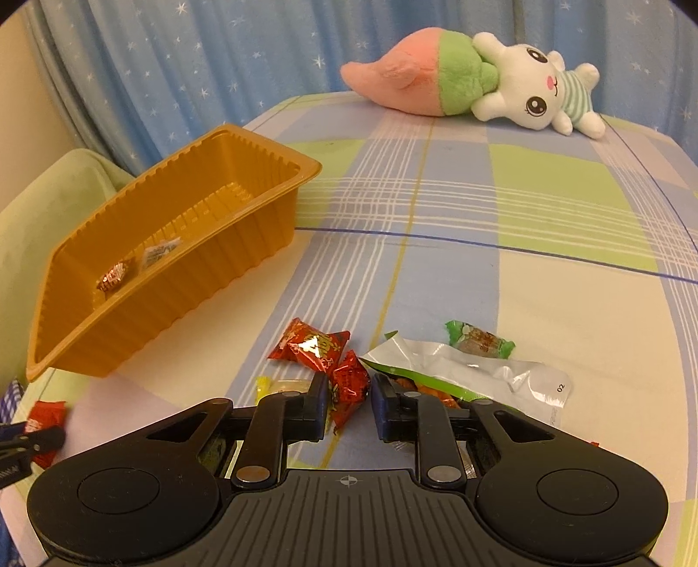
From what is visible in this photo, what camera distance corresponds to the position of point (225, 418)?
0.08m

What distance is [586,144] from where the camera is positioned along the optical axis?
0.983ft

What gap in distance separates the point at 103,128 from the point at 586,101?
1382 millimetres

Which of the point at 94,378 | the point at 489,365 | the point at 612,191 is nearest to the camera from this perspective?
the point at 489,365

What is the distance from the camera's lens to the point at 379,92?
0.40 metres

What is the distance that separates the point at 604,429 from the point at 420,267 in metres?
0.16

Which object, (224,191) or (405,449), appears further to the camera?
(224,191)

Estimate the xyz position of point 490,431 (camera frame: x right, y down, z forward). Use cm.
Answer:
(3.5, 3.2, 7.0)

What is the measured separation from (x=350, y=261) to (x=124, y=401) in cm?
20.6

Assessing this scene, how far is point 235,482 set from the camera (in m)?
0.05

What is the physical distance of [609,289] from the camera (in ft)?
0.58

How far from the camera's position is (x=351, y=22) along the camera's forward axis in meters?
0.47

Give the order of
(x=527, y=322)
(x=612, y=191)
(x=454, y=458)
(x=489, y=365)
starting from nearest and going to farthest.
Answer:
(x=454, y=458) < (x=489, y=365) < (x=527, y=322) < (x=612, y=191)

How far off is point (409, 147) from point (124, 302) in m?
0.32

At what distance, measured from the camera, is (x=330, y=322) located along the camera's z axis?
0.688 ft

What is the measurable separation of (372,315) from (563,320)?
0.410 feet

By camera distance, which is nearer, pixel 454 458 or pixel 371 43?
pixel 454 458

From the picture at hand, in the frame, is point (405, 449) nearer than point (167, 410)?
Yes

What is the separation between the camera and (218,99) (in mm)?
688

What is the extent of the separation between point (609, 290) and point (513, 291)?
0.08 metres

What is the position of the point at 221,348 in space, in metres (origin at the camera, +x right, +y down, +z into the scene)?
(-0.087, 0.032, 0.213)

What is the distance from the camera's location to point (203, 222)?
31.8 cm

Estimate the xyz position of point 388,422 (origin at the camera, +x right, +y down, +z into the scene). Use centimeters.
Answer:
(1.2, 3.5, 9.1)
